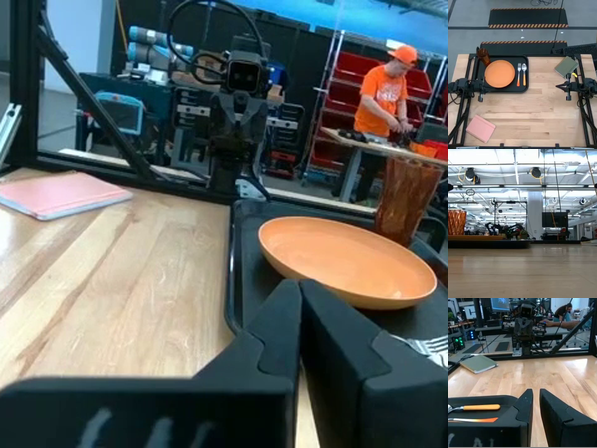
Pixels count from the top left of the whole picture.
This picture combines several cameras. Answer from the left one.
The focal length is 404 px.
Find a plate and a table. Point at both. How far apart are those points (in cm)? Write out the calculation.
Plate: at (348, 259), depth ~ 58.8 cm
Table: at (144, 287), depth ~ 42.6 cm
Offset in the image plane ~ 25.3 cm
Depth offset = 58.8 - 42.6 = 16.2 cm
Distance = sqrt(offset in the image plane**2 + depth offset**2) = sqrt(25.3**2 + 16.2**2) = 30.0 cm
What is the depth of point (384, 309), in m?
0.453
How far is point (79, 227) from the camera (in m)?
0.526
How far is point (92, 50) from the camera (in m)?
3.826
